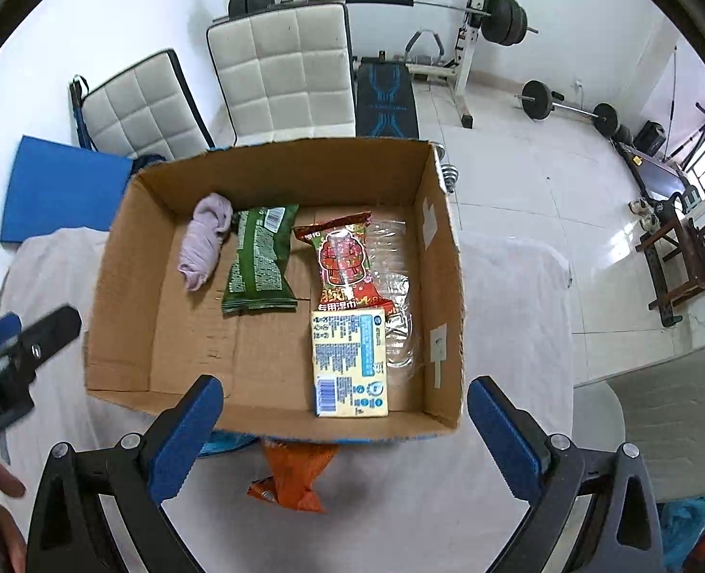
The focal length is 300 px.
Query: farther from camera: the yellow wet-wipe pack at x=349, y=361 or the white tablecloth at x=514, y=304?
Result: The white tablecloth
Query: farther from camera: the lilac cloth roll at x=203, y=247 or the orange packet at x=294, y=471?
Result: The lilac cloth roll
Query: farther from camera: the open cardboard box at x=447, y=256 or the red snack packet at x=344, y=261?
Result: The red snack packet
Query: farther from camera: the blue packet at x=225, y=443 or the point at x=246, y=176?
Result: The point at x=246, y=176
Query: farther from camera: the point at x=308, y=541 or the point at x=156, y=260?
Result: The point at x=156, y=260
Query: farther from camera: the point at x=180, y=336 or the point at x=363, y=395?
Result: The point at x=180, y=336
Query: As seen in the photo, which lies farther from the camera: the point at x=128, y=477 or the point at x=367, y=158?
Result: The point at x=367, y=158
